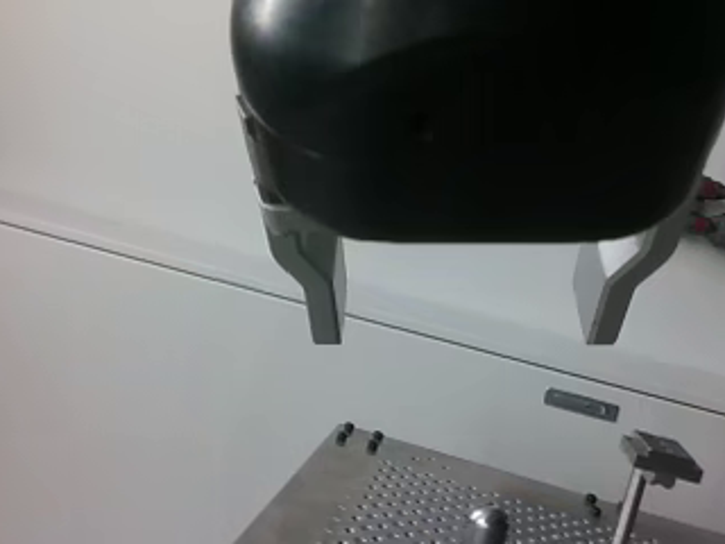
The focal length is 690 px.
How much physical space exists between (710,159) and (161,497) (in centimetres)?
119.1

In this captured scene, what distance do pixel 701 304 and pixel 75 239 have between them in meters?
1.152

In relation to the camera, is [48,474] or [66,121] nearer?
[48,474]

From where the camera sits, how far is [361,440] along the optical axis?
0.664 metres

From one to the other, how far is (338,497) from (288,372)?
66.2 cm

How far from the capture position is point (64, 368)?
4.202 ft

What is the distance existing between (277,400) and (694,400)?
0.689 metres

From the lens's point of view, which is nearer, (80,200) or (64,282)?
(64,282)

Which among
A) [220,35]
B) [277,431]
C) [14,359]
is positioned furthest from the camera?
[220,35]

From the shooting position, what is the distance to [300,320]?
46.03 inches

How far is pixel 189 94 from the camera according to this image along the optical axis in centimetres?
145.8

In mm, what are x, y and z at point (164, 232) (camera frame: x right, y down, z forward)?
(-415, -83, 1490)

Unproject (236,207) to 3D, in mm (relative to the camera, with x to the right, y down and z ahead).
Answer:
(-258, -133, 1447)

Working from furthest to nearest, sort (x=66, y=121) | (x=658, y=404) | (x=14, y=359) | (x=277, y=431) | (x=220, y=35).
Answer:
(x=66, y=121)
(x=220, y=35)
(x=14, y=359)
(x=277, y=431)
(x=658, y=404)

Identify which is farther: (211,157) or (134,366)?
(211,157)

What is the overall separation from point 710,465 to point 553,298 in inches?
16.35

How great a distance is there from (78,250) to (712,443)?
3.654 ft

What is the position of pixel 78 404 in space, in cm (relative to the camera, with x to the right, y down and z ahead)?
(-51.1, 24.0, 128.2)

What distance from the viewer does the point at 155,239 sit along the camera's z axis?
137.7cm

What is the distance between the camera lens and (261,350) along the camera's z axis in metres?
1.190

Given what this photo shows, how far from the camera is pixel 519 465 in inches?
43.88

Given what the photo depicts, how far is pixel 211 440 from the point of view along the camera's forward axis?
4.034 feet

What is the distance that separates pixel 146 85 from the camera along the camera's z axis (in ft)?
4.850
